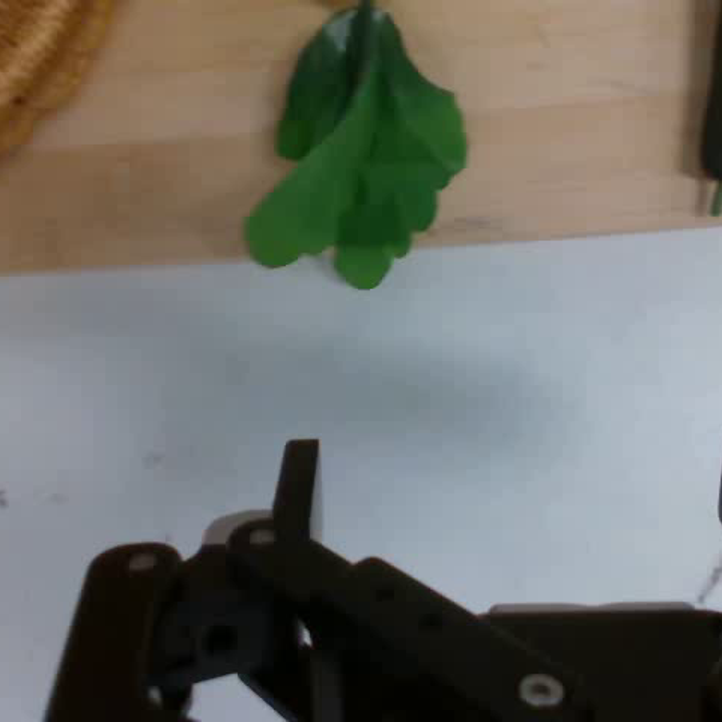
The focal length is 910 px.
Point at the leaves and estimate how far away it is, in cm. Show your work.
Position in the image: (361, 158)
Opposite edges: (333, 265), (402, 39)
Apparent size = √((402 - 333)² + (265 - 39)²) = 236 px
True size ≈ 8.1 cm
Depth = focal length × true size / apparent size = 910 × 8.1 / 236 = 31.2 cm
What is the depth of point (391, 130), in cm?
31.7
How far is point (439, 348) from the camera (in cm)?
32.8
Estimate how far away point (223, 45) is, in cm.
33.5
